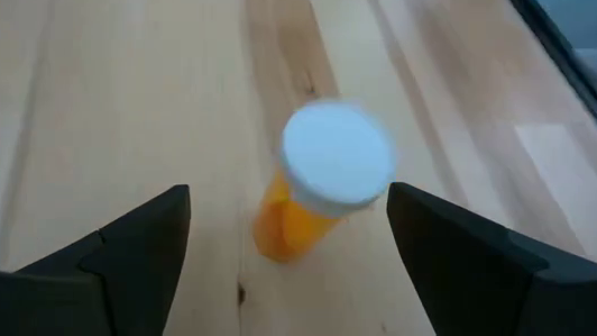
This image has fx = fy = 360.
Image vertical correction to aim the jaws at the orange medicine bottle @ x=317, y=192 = up
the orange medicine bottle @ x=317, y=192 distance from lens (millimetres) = 77
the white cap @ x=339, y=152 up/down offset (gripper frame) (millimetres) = up by 25
